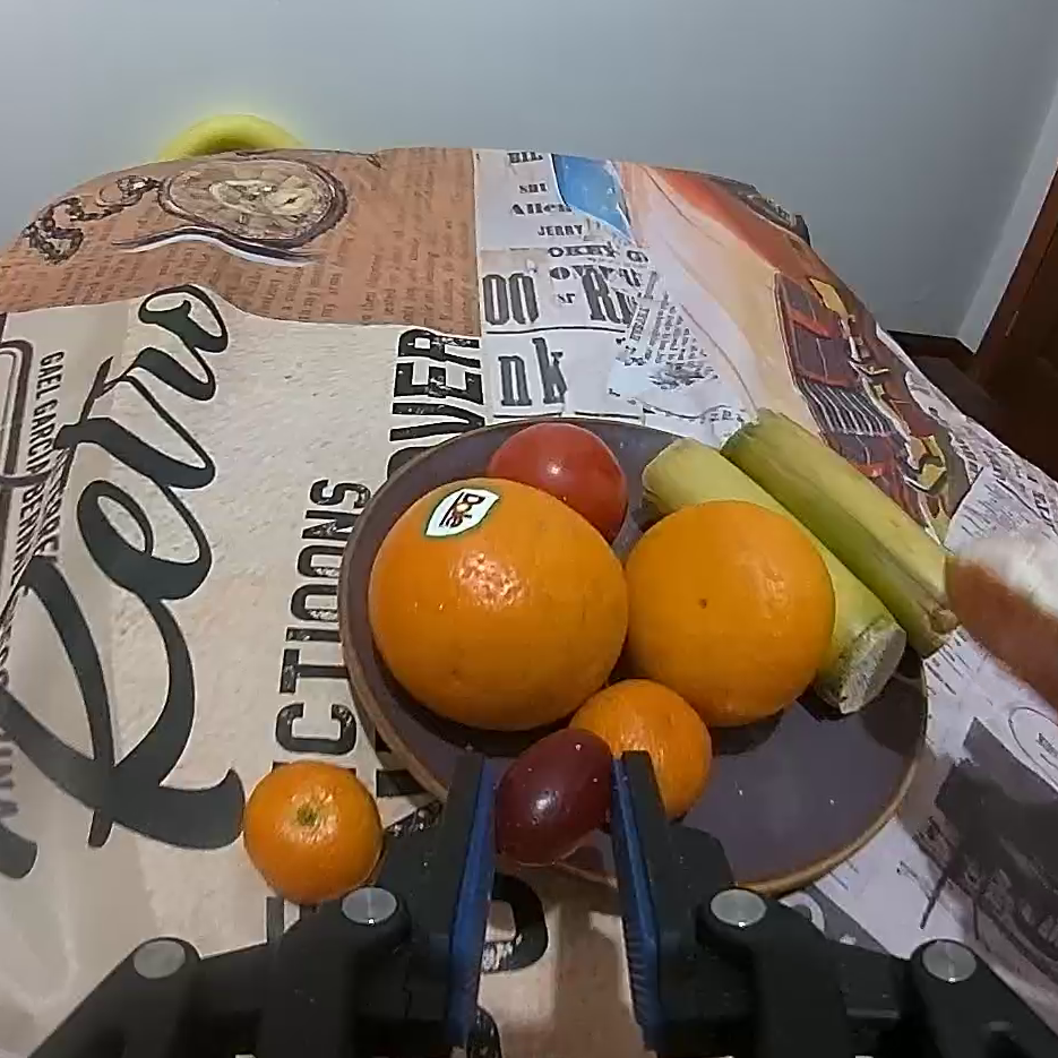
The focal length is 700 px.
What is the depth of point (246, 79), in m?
0.822
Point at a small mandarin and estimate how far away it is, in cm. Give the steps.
Position in the image: (652, 733)
Opposite edges: (602, 692), (706, 783)
Apparent size = sqrt((706 - 602)^2 + (783 - 692)^2) = 138 px
Actual size ≈ 3.4 cm
Distance = focal length * actual size / apparent size = 700 * 3.4 / 138 = 17.2 cm
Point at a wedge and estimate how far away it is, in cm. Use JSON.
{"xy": [1025, 637], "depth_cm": 14.0}
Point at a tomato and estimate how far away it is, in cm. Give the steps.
Position in the image: (564, 473)
Opposite edges: (509, 437), (628, 501)
Apparent size = sqrt((628 - 509)^2 + (501 - 437)^2) = 135 px
Actual size ≈ 4.3 cm
Distance = focal length * actual size / apparent size = 700 * 4.3 / 135 = 22.3 cm
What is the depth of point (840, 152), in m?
1.291
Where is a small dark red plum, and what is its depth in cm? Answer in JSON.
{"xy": [550, 808], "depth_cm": 11.3}
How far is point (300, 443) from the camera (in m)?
0.266
